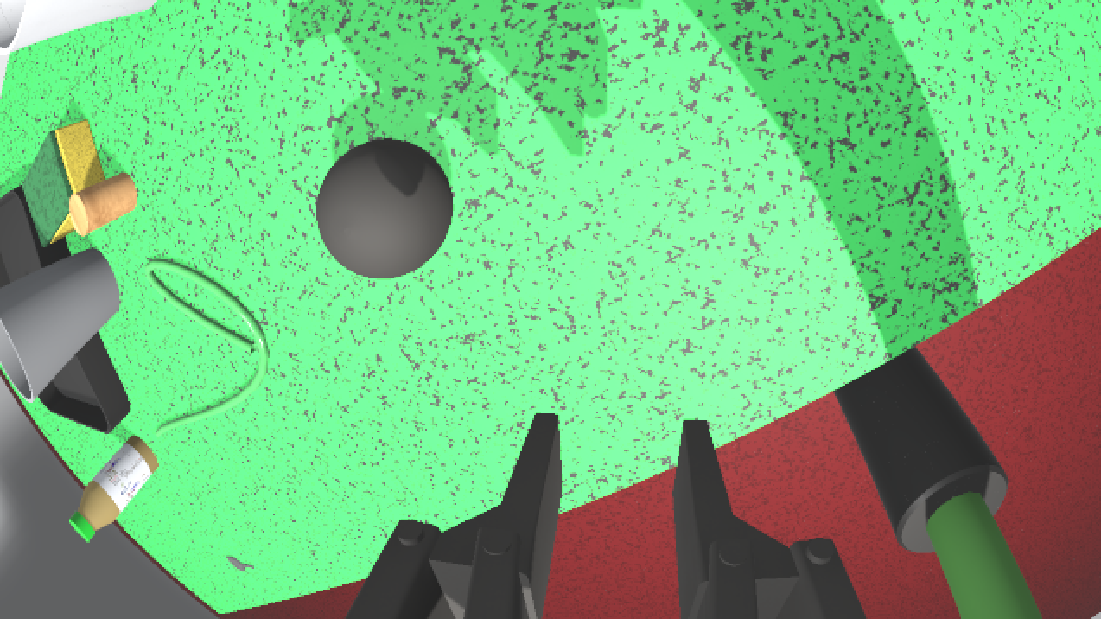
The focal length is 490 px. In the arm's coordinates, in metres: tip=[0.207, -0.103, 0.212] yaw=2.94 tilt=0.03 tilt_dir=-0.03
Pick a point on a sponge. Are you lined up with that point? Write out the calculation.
Sponge: pixel (89, 178)
Spot straight below the gripper: (636, 263)
Gap right in the picture ≈ -0.370 m
Gap up in the picture ≈ 0.072 m
Picture right, in the arm's axes = (cos(yaw), sin(yaw)) = (cos(2.94), sin(2.94)) = (-0.980, 0.200)
Picture up, in the arm's axes = (-sin(yaw), cos(yaw)) = (-0.200, -0.980)
Move = gap right × picture right + gap up × picture up = -0.370 × (-0.980, 0.200) + 0.072 × (-0.200, -0.980) = (0.348, -0.145) m
Goal = tip + move = (0.207, -0.103) + (0.348, -0.145) = (0.555, -0.248) m
Length of the move = √(0.348² + (-0.145)²) = 0.377 m
Lined up (within 0.02 m)? 0.377 ≥ 0.02, so no
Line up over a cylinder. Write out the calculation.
Cylinder: pixel (102, 203)
Spot straight below the gripper: (636, 263)
Gap right in the picture ≈ -0.327 m
Gap up in the picture ≈ 0.055 m
Picture right, in the arm's axes = (cos(yaw), sin(yaw)) = (cos(2.94), sin(2.94)) = (-0.980, 0.200)
Picture up, in the arm's axes = (-sin(yaw), cos(yaw)) = (-0.200, -0.980)
Move = gap right × picture right + gap up × picture up = -0.327 × (-0.980, 0.200) + 0.055 × (-0.200, -0.980) = (0.309, -0.119) m
Goal = tip + move = (0.207, -0.103) + (0.309, -0.119) = (0.516, -0.222) m
Length of the move = √(0.309² + (-0.119)²) = 0.331 m
Lined up before moving (within 0.02 m)? 0.331 ≥ 0.02, so no
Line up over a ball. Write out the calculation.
Ball: pixel (384, 208)
Spot straight below the gripper: (636, 263)
Gap right in the picture ≈ -0.086 m
Gap up in the picture ≈ 0.038 m
Picture right, in the arm's axes = (cos(yaw), sin(yaw)) = (cos(2.94), sin(2.94)) = (-0.980, 0.200)
Picture up, in the arm's axes = (-sin(yaw), cos(yaw)) = (-0.200, -0.980)
Move = gap right × picture right + gap up × picture up = -0.086 × (-0.980, 0.200) + 0.038 × (-0.200, -0.980) = (0.077, -0.054) m
Goal = tip + move = (0.207, -0.103) + (0.077, -0.054) = (0.284, -0.157) m
Length of the move = √(0.077² + (-0.054)²) = 0.094 m
Lined up before moving (within 0.02 m)? 0.094 ≥ 0.02, so no
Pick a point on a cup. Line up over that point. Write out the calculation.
Cup: pixel (78, 317)
Spot straight below the gripper: (636, 263)
Gap right in the picture ≈ -0.394 m
Gap up in the picture ≈ -0.018 m
Picture right, in the arm's axes = (cos(yaw), sin(yaw)) = (cos(2.94), sin(2.94)) = (-0.980, 0.200)
Picture up, in the arm's axes = (-sin(yaw), cos(yaw)) = (-0.200, -0.980)
Move = gap right × picture right + gap up × picture up = -0.394 × (-0.980, 0.200) + (-0.018) × (-0.200, -0.980) = (0.390, -0.061) m
Goal = tip + move = (0.207, -0.103) + (0.390, -0.061) = (0.597, -0.164) m
Length of the move = √(0.390² + (-0.061)²) = 0.395 m
Lined up before moving (within 0.02 m)? 0.395 ≥ 0.02, so no
